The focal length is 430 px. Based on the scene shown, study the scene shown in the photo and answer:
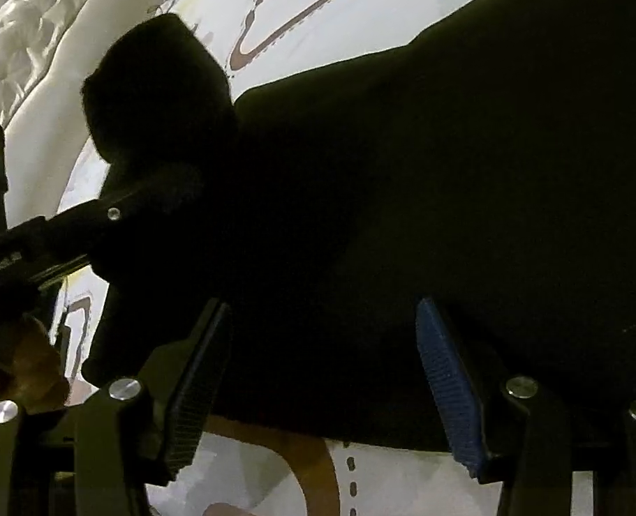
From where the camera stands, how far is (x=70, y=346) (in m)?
0.591

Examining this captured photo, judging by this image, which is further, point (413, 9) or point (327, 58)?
point (327, 58)

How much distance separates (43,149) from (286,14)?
1.031 meters

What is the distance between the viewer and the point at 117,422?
71mm

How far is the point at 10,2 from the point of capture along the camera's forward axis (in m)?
1.108

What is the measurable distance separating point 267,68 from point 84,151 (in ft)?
3.214

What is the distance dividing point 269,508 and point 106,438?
16.0cm

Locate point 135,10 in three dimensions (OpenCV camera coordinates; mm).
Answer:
(-693, -898, 1296)

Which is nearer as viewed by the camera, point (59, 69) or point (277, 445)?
point (277, 445)

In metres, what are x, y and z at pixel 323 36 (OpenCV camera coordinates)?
(0.004, -0.191, 0.336)

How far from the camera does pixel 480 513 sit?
0.403 feet

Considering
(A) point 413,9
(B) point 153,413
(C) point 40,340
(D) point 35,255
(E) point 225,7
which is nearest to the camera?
(B) point 153,413

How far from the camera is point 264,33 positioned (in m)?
0.446

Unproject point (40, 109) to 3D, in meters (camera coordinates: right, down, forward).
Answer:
(-0.879, -0.432, 1.084)

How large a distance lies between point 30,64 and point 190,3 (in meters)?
0.642

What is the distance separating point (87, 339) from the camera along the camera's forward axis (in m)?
0.524

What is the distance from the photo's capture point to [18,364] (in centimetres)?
17.6

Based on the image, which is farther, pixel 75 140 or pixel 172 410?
pixel 75 140

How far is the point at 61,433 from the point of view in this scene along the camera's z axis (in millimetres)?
71

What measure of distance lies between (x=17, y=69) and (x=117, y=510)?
154.6cm

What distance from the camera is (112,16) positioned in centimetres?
124.9

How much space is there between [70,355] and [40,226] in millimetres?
536

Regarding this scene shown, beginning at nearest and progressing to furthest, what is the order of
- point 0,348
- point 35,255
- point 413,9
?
point 35,255, point 0,348, point 413,9
